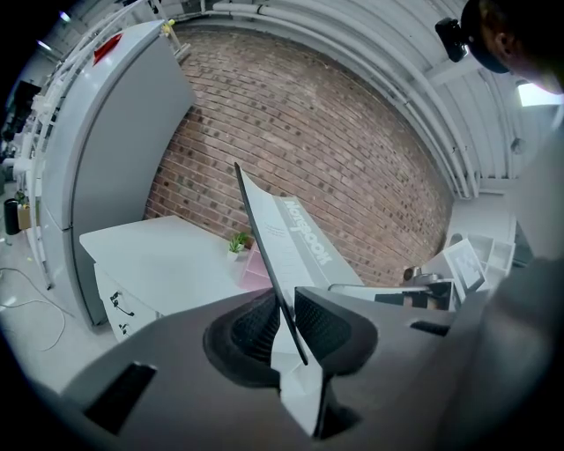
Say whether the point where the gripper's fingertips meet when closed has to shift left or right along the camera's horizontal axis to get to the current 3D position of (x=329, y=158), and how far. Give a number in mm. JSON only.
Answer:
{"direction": "right", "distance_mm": 295}

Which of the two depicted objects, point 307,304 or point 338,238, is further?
point 338,238

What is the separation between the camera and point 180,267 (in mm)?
373

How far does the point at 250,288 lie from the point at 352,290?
16.75 inches

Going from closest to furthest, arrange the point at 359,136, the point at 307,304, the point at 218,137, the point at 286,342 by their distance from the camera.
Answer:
the point at 307,304, the point at 286,342, the point at 218,137, the point at 359,136

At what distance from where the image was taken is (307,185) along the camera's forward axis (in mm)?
820

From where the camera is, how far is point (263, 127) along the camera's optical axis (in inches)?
28.07

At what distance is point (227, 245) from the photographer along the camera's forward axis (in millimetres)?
718

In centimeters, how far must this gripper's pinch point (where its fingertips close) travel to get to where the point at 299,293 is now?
1.6

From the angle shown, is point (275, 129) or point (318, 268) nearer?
point (318, 268)

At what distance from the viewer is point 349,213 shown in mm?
905

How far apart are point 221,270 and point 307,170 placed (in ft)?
2.411

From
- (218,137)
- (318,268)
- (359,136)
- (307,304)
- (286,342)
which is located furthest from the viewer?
(359,136)

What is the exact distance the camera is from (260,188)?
2.542 feet

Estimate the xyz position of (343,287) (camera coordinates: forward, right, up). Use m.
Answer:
(0.124, 0.062, -0.067)

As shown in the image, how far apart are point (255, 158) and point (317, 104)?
0.608m

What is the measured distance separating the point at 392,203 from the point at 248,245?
1.225 m

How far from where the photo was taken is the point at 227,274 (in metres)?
0.477

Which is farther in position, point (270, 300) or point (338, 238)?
point (338, 238)

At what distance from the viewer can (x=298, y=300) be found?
0.313ft

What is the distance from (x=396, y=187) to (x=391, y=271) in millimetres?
850

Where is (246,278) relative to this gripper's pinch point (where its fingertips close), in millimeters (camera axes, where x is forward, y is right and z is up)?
(323, -139, -140)

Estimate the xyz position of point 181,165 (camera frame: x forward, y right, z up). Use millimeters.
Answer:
(662, -634, 360)

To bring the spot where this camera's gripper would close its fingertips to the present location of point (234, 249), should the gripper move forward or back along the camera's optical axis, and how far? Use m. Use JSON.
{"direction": "forward", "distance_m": 0.463}

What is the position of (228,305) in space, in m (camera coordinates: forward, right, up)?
(0.069, -0.033, -0.049)

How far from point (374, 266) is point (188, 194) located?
1564mm

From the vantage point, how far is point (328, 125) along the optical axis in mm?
775
